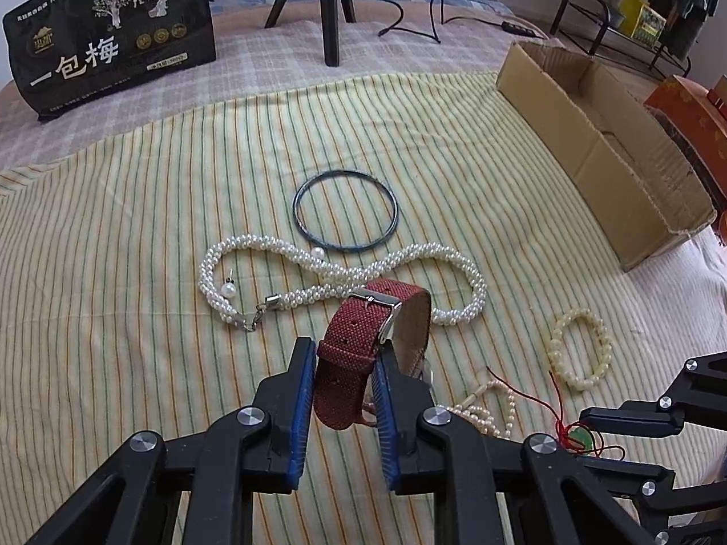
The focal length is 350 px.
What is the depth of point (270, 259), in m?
0.212
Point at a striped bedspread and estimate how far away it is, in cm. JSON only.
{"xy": [61, 328], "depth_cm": 17.0}
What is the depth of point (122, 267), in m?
0.196
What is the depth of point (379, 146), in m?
0.267
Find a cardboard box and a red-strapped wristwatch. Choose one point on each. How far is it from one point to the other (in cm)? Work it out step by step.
Cardboard box: at (632, 176), depth: about 19.7 cm
Red-strapped wristwatch: at (385, 307), depth: about 11.7 cm
Gap in the image plane: about 22.7 cm
Depth gap = 19.7 - 11.7 = 8.0 cm
Straight-line distance = sqrt(gap in the image plane^2 + depth gap^2) = sqrt(22.7^2 + 8.0^2) = 24.1 cm
